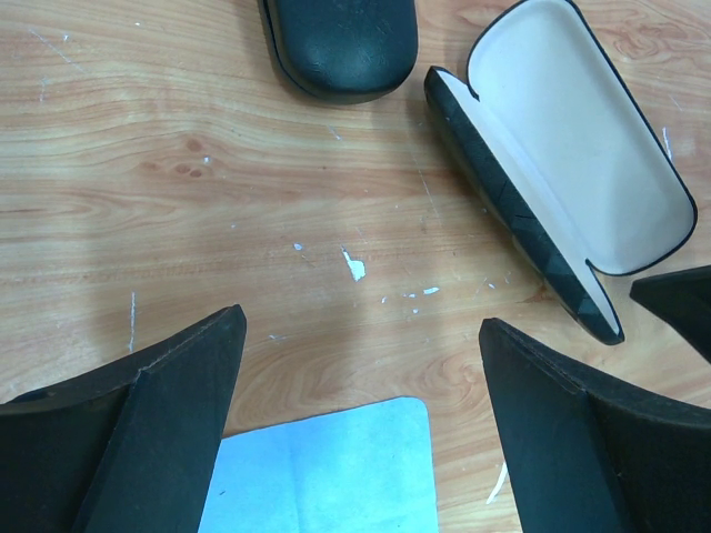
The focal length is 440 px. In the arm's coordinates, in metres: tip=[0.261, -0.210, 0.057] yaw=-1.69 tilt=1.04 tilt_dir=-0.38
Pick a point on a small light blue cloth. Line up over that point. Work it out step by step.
Small light blue cloth: at (351, 471)
Spot straight below the gripper: (317, 322)
Gap right in the image ~ 0.020 m
Gap up in the image ~ -0.066 m
Image right, in the arm's axes = (cos(yaw), sin(yaw)) = (cos(-1.69), sin(-1.69)) = (-0.119, -0.993)
Image up, in the arm's axes = (-sin(yaw), cos(yaw)) = (0.993, -0.119)
Move = gap right * image right + gap up * image up = 0.020 * (-0.119, -0.993) + (-0.066) * (0.993, -0.119) = (-0.068, -0.012) m
Target = tip + move = (0.261, -0.210) + (-0.068, -0.012) = (0.193, -0.222) m
Length of the move = sqrt((-0.068)**2 + (-0.012)**2) = 0.069 m
Lined up already (within 0.02 m)? 0.069 >= 0.02, so no
